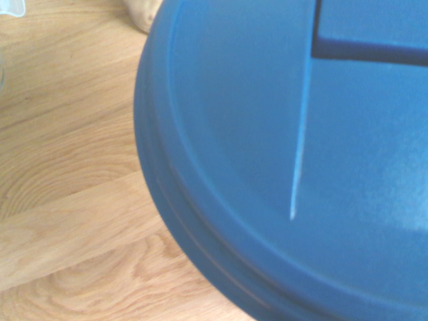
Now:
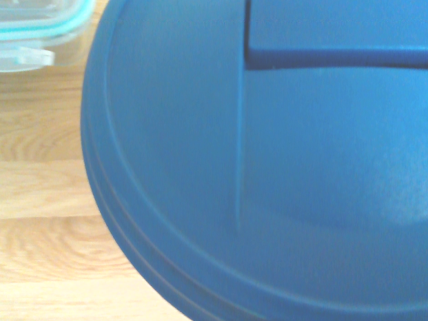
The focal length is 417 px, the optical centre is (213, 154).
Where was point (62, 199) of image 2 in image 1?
[36, 256]
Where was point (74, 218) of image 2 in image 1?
[58, 273]
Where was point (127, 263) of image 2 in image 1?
[134, 303]
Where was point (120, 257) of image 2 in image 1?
[125, 299]
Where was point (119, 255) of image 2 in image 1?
[122, 297]
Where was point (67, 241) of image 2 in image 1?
[58, 302]
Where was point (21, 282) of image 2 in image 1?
out of view
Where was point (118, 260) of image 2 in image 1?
[123, 303]
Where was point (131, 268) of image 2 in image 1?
[140, 307]
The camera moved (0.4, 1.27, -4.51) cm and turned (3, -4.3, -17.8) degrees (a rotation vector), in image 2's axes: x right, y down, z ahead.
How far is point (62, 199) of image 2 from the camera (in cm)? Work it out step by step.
Match in image 1: (36, 256)
Lens distortion: small
With the camera's turn undone = (36, 256) rotated by (-3, 4.3, 17.8) degrees = (45, 222)
Shift in y = 222 - 199 = 23 px
Pixels from centre = 222 - 154 = 68 px
Depth = (focal length · move down - pixels from centre · move ahead) / shift = (417 · 1.27 - 68 · (-4.51)) / 23 = (529.59 - (-306.68)) / 23 = 836.27 / 23 = 36.4 cm
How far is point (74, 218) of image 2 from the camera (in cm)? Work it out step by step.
Match in image 1: (58, 273)
Lens distortion: small
With the camera's turn undone = (58, 273) rotated by (-3, 4.3, 17.8) degrees = (59, 245)
Shift in y = 245 - 218 = 27 px
Pixels from centre = 245 - 154 = 91 px
Depth = (focal length · move down - pixels from centre · move ahead) / shift = (417 · 1.27 - 91 · (-4.51)) / 27 = (529.59 - (-410.41)) / 27 = 940 / 27 = 34.8 cm
